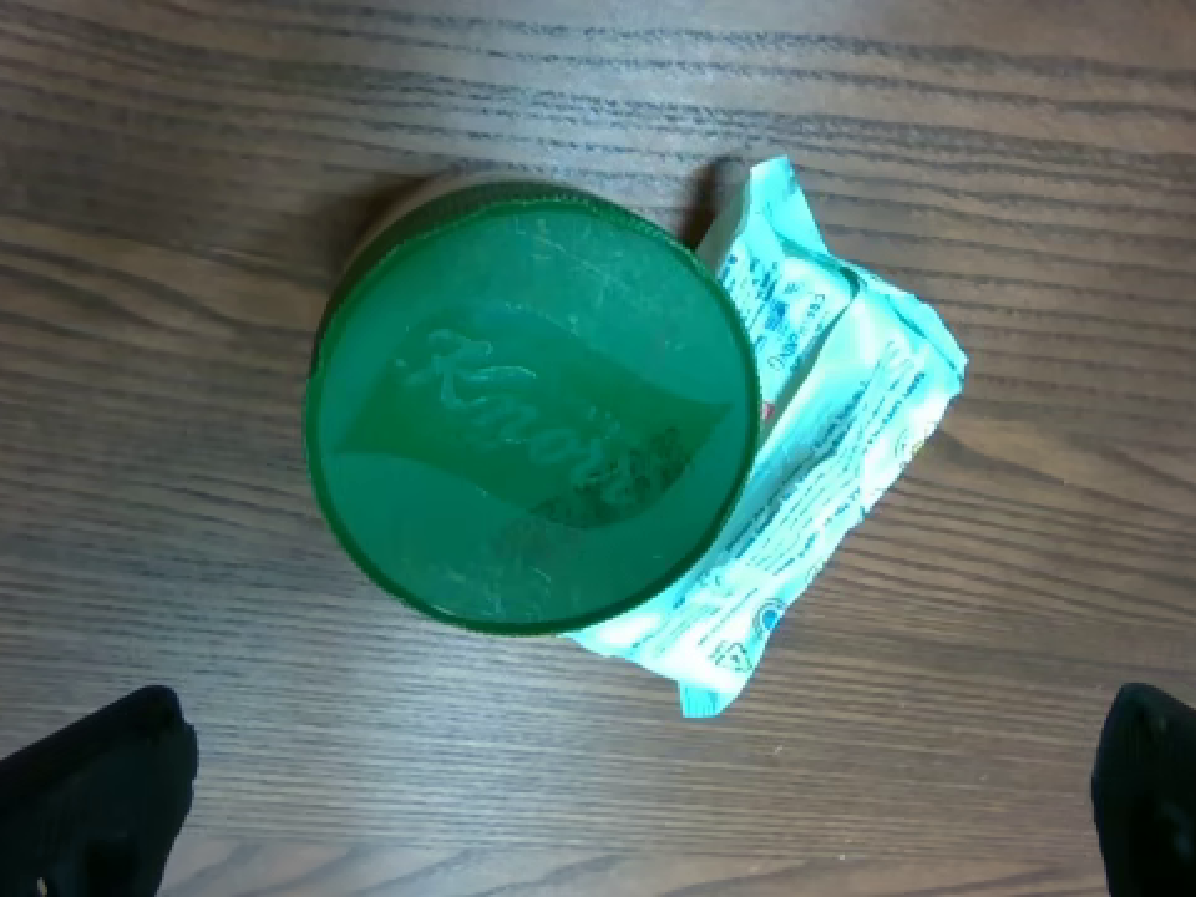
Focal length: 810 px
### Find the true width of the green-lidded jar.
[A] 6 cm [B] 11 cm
A

